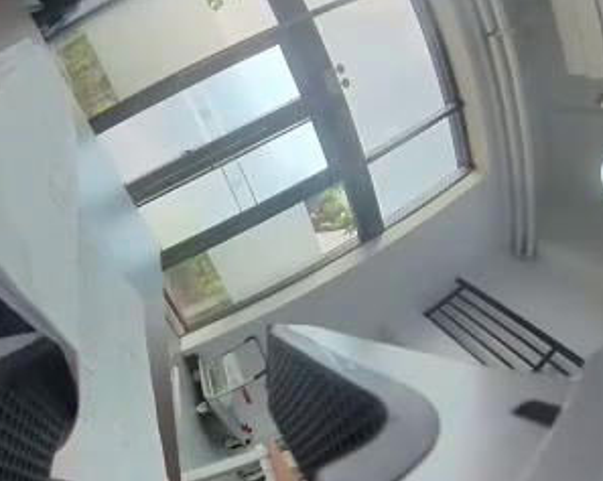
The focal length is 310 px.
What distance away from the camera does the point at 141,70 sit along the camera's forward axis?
2.22m

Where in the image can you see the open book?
[37, 201]

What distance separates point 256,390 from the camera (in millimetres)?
3537

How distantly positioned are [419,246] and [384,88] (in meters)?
1.88

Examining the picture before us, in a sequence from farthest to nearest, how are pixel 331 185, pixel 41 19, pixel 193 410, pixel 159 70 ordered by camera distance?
1. pixel 331 185
2. pixel 193 410
3. pixel 159 70
4. pixel 41 19

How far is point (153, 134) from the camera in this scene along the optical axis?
2459mm

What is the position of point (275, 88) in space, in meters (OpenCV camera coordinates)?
(-0.178, -1.474, 2.832)

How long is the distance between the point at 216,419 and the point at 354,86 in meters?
3.86

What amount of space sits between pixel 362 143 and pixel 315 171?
641mm

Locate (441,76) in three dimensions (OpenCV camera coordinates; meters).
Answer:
(1.889, -1.910, 3.695)

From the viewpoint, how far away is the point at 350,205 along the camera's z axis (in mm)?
3714

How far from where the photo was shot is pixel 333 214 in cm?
367.5

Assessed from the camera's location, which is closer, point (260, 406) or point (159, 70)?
point (159, 70)

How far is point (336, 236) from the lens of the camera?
3.81 m

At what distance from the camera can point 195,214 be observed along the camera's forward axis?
9.699 ft

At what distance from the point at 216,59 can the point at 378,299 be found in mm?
3259

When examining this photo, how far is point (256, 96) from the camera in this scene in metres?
2.78

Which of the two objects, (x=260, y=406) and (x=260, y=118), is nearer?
(x=260, y=118)
